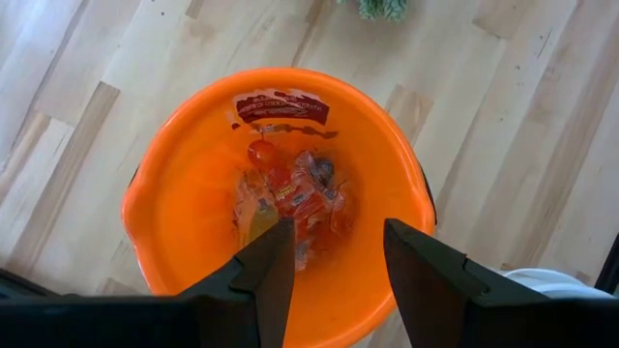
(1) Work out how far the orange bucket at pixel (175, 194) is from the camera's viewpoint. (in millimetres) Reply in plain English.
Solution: From the viewpoint of this photo, the orange bucket at pixel (175, 194) is 198 millimetres away.
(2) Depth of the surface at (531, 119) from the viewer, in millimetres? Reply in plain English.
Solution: From where the picture was taken, the surface at (531, 119) is about 320 millimetres away.
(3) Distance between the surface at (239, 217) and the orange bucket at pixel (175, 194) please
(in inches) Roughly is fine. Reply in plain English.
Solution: In the real scene, the surface at (239, 217) and the orange bucket at pixel (175, 194) are separated by 3 inches, point to point.
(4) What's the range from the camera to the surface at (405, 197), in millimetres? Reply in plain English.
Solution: The surface at (405, 197) appears at a camera distance of 185 millimetres.
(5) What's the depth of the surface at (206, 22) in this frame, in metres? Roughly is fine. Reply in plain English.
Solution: Seen from the camera, the surface at (206, 22) lies at a depth of 0.31 metres.
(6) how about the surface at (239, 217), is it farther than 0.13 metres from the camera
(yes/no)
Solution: yes
